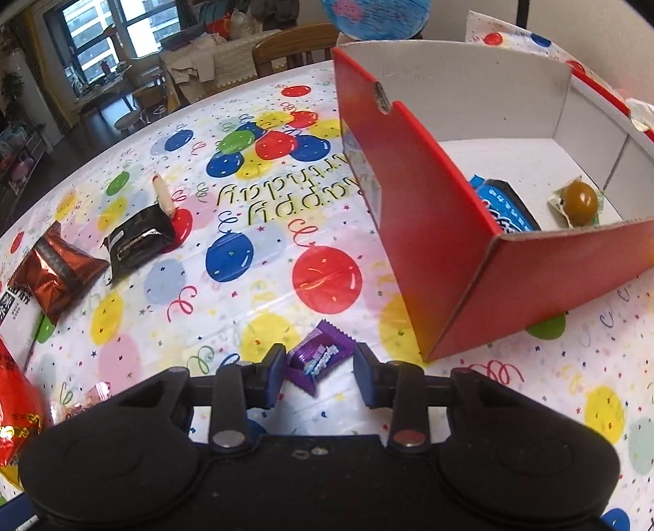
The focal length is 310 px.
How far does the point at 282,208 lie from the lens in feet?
0.799

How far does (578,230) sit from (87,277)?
0.329 m

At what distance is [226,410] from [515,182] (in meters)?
0.292

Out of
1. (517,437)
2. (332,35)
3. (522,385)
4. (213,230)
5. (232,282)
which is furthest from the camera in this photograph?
(332,35)

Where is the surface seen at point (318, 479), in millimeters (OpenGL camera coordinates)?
(-1, -38, -45)

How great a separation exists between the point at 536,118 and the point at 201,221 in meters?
0.376

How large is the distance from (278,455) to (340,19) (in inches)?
15.89

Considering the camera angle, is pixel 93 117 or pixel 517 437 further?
pixel 93 117

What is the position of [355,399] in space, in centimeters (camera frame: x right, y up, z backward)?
(1.6, -7.2, -15.3)

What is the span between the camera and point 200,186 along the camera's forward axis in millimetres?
276

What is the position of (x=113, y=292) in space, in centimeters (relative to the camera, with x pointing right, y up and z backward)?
(-17.9, -2.1, -21.2)

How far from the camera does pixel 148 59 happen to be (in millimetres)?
2908

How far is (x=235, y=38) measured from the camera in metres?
1.504

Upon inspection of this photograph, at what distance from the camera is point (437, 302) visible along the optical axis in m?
0.129

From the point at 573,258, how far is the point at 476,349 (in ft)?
0.298

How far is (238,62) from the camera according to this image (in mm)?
1472

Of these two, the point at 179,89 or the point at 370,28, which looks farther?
the point at 179,89

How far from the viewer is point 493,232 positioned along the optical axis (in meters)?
0.076

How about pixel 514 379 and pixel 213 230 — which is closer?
pixel 514 379

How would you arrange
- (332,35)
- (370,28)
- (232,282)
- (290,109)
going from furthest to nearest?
1. (332,35)
2. (290,109)
3. (370,28)
4. (232,282)

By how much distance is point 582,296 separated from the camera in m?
0.141

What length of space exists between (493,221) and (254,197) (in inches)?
8.52

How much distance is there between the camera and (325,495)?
4.1cm
